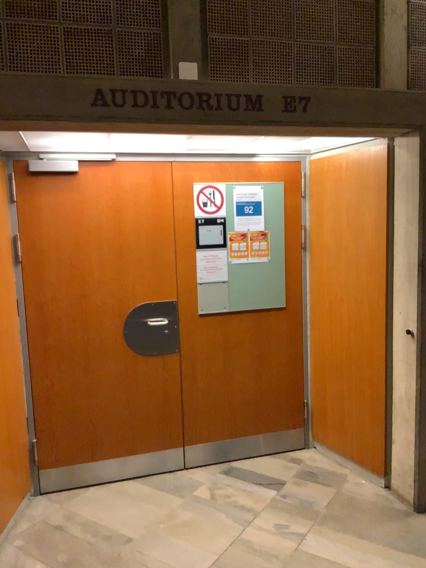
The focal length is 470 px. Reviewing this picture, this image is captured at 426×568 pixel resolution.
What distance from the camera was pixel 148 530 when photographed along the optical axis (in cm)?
256

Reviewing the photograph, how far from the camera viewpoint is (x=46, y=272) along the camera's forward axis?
2869 millimetres

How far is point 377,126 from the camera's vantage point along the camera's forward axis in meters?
2.37

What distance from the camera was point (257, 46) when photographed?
8.18 ft

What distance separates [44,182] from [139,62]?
940 millimetres

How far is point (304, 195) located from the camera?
129 inches

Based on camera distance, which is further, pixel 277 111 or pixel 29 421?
pixel 29 421

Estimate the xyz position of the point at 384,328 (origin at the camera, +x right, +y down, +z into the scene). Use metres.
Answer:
(1.02, 0.30, 2.82)

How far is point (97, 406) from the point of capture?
3.04 meters

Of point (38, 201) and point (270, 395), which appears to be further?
point (270, 395)

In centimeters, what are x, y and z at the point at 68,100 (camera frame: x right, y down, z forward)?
(-59, -74, 196)

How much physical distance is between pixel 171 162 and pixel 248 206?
59 cm

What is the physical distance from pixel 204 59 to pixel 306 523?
98.4 inches

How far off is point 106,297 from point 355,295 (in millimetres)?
1566

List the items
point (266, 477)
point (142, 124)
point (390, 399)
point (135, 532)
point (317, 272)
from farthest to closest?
point (317, 272)
point (266, 477)
point (390, 399)
point (135, 532)
point (142, 124)

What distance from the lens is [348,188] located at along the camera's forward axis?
296cm

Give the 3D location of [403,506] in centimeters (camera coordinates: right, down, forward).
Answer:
(109, 129, 269)

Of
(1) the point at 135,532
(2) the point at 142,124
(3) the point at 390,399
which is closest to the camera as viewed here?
(2) the point at 142,124

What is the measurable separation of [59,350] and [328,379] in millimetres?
1792

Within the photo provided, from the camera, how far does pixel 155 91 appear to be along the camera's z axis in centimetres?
205

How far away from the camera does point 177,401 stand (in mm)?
3186

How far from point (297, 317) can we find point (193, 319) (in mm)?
765

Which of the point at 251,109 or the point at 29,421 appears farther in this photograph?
the point at 29,421
